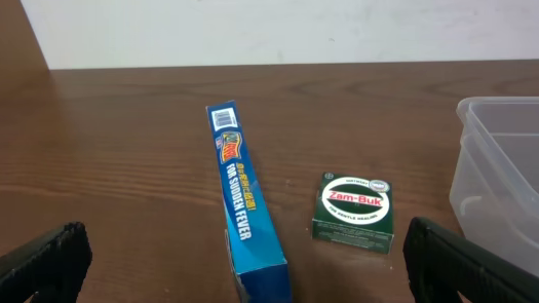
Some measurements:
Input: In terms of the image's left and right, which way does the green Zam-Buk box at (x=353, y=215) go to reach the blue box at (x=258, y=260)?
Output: left
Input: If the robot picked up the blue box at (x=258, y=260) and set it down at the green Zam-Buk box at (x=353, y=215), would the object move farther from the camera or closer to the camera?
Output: farther
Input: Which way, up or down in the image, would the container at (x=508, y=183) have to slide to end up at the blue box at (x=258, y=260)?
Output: down
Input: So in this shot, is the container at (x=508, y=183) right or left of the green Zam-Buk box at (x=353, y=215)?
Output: right
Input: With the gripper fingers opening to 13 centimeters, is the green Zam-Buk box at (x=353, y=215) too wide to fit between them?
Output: No.
